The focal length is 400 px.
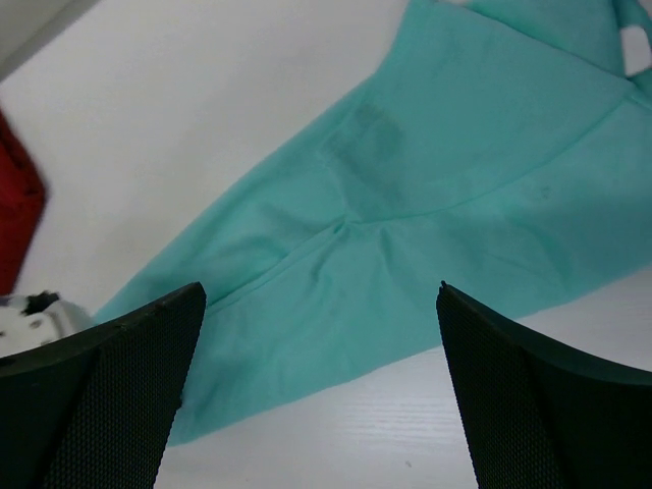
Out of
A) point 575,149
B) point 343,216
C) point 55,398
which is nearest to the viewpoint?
point 55,398

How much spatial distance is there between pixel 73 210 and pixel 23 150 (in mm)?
131

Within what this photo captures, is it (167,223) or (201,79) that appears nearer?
(201,79)

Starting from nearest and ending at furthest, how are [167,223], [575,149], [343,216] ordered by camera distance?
[575,149]
[343,216]
[167,223]

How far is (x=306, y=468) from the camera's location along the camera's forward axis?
0.353m

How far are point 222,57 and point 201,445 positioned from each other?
0.387m

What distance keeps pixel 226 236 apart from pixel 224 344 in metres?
0.100

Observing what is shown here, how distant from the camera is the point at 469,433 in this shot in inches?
4.54

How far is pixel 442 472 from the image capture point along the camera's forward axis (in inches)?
11.60

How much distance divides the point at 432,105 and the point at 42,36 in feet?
1.691

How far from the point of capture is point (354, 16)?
303 mm

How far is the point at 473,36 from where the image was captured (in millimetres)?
264

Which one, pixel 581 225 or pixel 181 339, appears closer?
pixel 181 339

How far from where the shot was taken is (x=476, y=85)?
0.872ft

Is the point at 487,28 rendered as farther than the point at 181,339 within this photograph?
Yes

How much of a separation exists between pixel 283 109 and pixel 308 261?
0.427ft

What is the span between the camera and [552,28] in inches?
9.55

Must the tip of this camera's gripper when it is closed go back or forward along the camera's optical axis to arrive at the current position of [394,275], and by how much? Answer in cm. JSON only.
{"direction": "forward", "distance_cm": 15.2}

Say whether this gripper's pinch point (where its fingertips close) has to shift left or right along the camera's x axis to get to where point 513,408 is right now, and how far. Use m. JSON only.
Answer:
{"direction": "right", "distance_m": 0.045}

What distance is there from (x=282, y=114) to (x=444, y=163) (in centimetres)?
14.5

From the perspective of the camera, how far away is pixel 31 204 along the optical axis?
506 mm

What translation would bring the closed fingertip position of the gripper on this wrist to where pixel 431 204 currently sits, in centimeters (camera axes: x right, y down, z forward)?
(7.4, -4.6, 13.5)

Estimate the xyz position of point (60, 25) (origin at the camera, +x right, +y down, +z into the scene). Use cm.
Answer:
(-33.3, -26.1, 47.9)

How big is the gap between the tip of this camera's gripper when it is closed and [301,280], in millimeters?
180

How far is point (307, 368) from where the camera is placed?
0.343 metres

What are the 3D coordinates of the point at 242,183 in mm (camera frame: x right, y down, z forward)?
(-82, -51, 355)

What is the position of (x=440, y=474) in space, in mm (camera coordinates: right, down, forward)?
(79, 173, 295)
